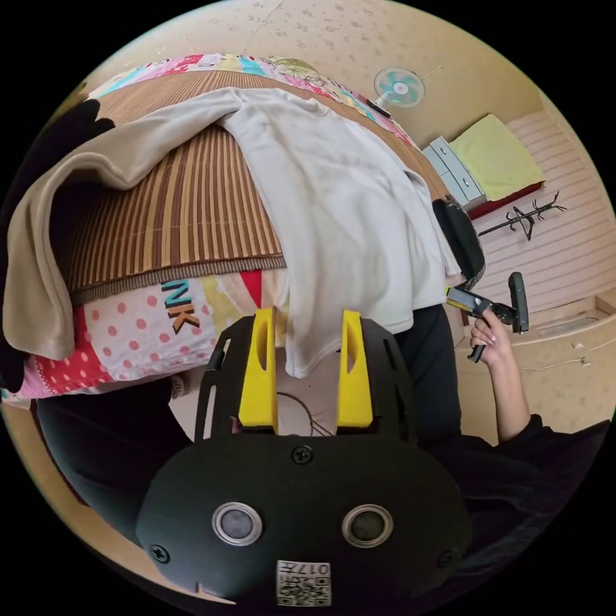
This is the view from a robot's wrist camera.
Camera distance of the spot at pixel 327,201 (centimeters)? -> 22.0
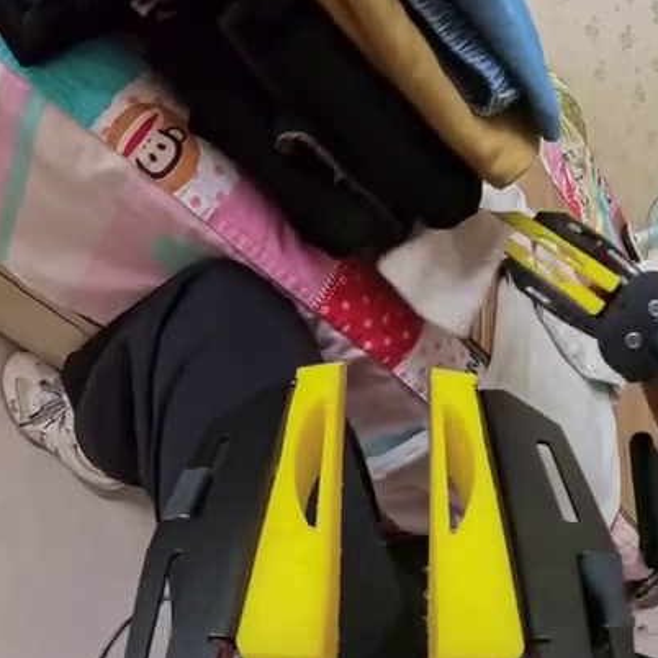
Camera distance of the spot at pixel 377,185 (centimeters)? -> 37.2
